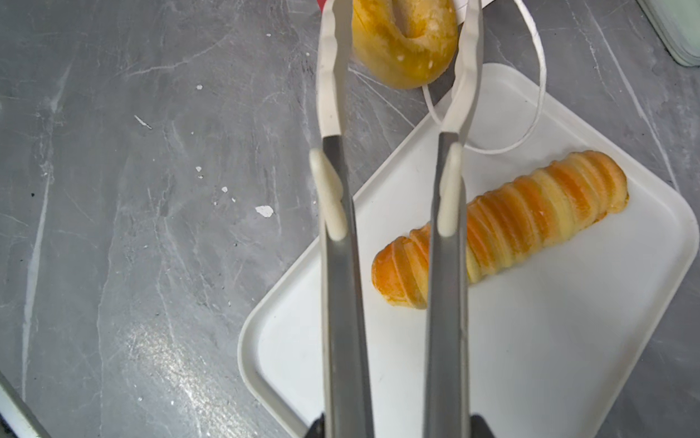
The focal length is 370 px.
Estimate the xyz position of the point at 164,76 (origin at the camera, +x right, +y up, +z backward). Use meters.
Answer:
(-0.154, 0.114, -0.340)

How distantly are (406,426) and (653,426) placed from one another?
0.172 m

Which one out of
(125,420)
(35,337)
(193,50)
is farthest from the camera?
(193,50)

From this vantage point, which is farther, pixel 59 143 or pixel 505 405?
pixel 59 143

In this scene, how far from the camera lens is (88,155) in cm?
32.4

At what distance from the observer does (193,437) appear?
26.0 centimetres

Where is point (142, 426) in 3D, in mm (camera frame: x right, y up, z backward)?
(-134, -128, -265)

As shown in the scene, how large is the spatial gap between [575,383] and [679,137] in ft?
0.724

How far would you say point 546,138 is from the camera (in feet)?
0.972

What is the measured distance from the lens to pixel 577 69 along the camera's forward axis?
1.036 feet

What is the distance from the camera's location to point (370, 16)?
0.208m

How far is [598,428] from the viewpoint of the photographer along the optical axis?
0.777 feet

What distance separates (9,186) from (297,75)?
0.233 metres

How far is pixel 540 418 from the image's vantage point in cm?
24.0

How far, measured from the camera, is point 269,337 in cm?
27.0

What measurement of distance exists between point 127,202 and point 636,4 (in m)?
0.480

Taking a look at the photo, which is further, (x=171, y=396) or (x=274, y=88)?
(x=274, y=88)

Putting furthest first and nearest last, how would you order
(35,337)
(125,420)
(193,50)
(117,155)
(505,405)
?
1. (193,50)
2. (117,155)
3. (35,337)
4. (125,420)
5. (505,405)

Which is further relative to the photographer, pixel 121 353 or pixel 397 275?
pixel 121 353

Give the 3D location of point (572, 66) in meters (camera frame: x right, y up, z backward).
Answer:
(0.202, 0.129, -0.317)

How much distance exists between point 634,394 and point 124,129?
17.00 inches

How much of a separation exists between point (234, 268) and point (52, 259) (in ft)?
0.430

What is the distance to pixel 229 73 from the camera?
337 mm
